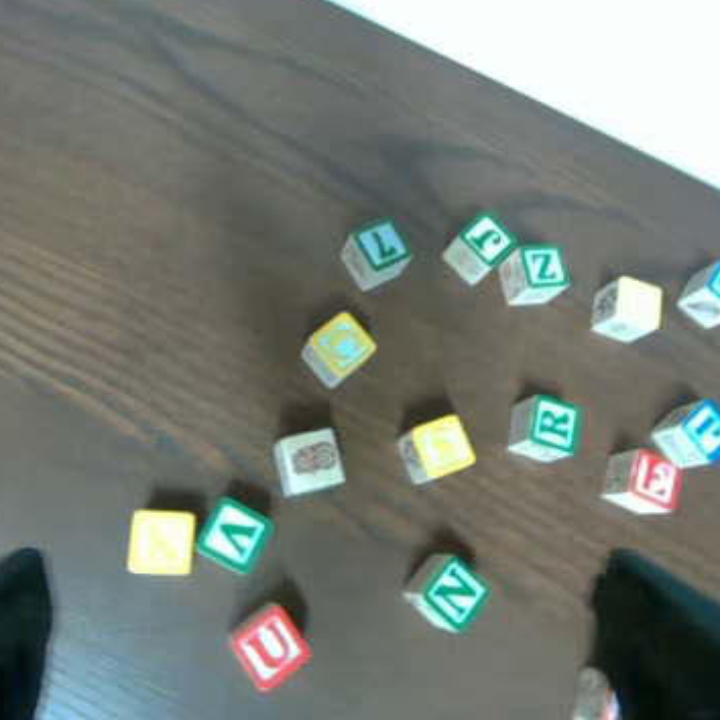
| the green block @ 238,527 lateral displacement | left by 41 millimetres |
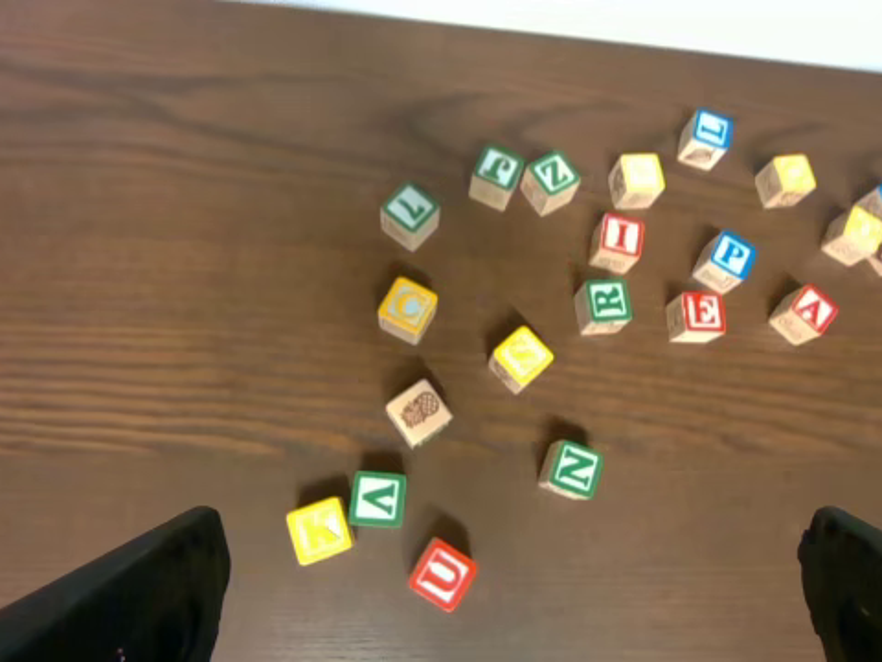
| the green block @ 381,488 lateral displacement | left by 76 millimetres |
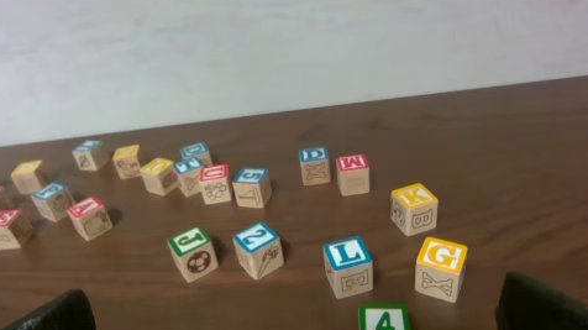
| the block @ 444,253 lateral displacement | right by 113 millimetres |
